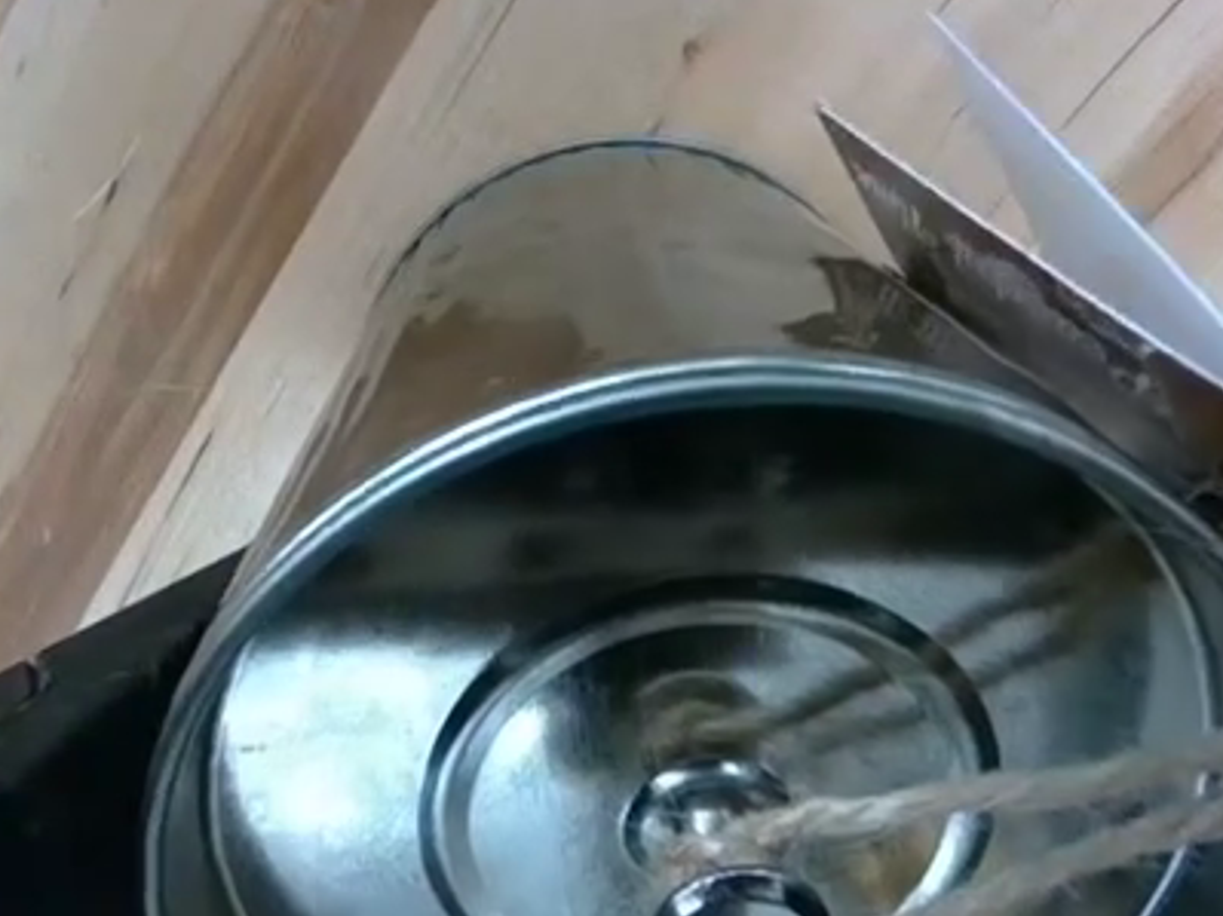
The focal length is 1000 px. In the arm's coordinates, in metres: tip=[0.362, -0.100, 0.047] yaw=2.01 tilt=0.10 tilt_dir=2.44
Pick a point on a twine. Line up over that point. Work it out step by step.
Twine: at (1114, 764)
Spot straight below the gripper: (658, 599)
Offset right in the picture ≈ 0.024 m
Offset up in the picture ≈ 0.008 m (measured parallel to the ground, though from here the point appears below the landing spot)
Picture right, in the arm's axes = (cos(yaw), sin(yaw)) = (cos(2.01), sin(2.01)) = (-0.425, 0.905)
Picture up, in the arm's axes = (-sin(yaw), cos(yaw)) = (-0.905, -0.425)
Move = offset right × picture right + offset up × picture up = 0.024 × (-0.425, 0.905) + 0.008 × (-0.905, -0.425) = (-0.017, 0.018) m
New position = tip + move = (0.362, -0.100) + (-0.017, 0.018) = (0.345, -0.082) m
Length of the move = √((-0.017)² + 0.018²) = 0.025 m
Lined up to begin with (within 0.02 m)? 0.025 ≥ 0.02, so no
